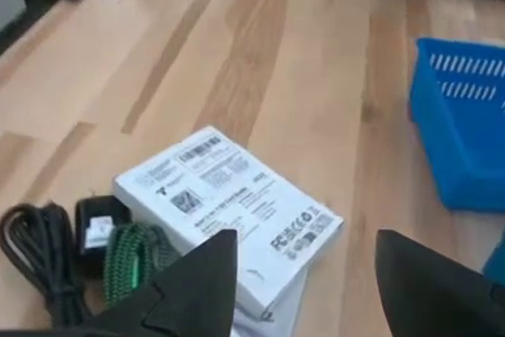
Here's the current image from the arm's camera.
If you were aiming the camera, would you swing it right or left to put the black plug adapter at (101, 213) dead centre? left
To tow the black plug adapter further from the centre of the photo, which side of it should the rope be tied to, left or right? left
